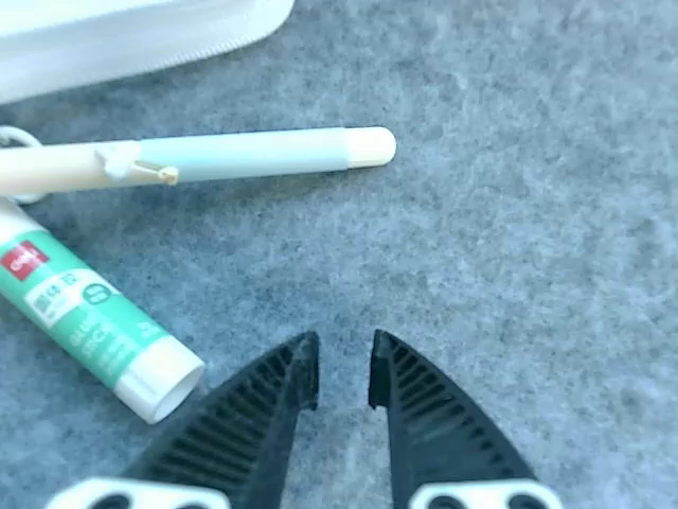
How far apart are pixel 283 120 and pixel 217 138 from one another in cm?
2.5

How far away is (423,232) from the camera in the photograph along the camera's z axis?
0.15 meters

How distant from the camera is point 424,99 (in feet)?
0.51

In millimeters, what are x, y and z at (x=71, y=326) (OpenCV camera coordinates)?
(-74, 19, 126)

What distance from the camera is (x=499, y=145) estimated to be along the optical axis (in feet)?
0.50

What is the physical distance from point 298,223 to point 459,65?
0.241 ft

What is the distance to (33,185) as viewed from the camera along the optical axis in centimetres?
12.6

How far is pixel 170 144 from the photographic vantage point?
131 mm

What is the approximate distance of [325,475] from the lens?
0.447 ft

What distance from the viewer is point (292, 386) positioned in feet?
0.35

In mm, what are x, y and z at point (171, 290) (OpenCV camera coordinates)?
(-55, 11, 144)

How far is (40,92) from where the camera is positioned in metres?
0.14

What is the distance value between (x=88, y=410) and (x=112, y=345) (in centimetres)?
2.9

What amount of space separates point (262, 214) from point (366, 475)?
8.2 centimetres

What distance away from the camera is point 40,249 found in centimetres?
13.0

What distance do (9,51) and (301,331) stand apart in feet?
0.40

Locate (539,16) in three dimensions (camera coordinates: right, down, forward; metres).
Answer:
(0.062, -0.079, 0.159)
